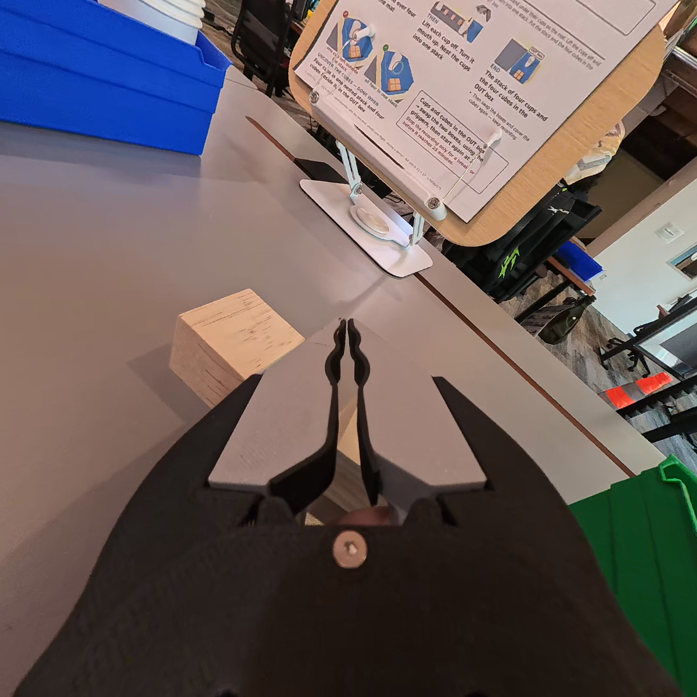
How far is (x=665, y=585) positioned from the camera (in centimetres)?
16.4

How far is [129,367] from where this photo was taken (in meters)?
0.17

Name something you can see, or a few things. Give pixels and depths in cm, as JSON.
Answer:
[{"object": "table", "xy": [113, 245], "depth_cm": 21.9}, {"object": "blue bin", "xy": [94, 86], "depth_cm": 25.2}, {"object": "instruction board", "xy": [490, 94], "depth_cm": 29.9}, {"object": "pale cube", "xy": [230, 339], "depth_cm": 15.9}]

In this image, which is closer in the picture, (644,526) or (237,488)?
(237,488)

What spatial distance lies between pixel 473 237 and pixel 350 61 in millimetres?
250

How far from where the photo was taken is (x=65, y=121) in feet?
0.85

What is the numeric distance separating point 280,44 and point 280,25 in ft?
0.33

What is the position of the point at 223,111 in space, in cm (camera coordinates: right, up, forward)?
(-20.8, 39.4, 48.5)

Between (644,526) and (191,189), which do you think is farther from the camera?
(191,189)

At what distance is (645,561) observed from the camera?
18.3 cm

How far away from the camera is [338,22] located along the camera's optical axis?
0.34 metres

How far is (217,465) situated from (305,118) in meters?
4.54

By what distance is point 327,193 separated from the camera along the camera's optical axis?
48.1 cm

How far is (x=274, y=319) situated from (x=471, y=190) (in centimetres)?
26.8

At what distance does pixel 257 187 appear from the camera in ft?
1.26

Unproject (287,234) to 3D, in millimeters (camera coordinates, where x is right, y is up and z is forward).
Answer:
(-73, 136, 349)

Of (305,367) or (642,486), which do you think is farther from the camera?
(642,486)

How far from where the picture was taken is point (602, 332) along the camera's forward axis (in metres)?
4.62
